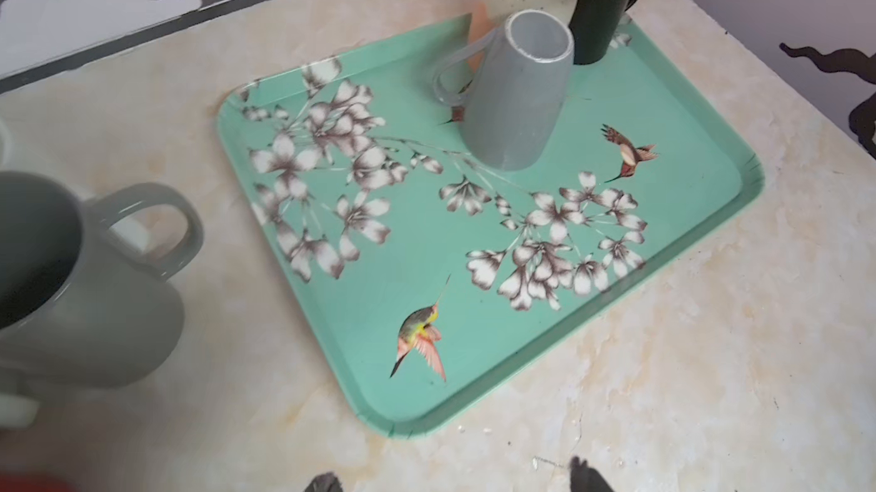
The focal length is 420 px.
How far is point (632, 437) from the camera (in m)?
0.315
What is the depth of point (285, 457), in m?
0.272
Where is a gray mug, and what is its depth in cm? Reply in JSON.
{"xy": [2, 276], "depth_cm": 22.1}
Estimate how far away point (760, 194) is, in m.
0.434
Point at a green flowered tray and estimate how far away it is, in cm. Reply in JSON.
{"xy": [385, 213], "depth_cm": 34.8}
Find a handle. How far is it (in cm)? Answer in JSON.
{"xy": [127, 201], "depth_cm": 21.4}
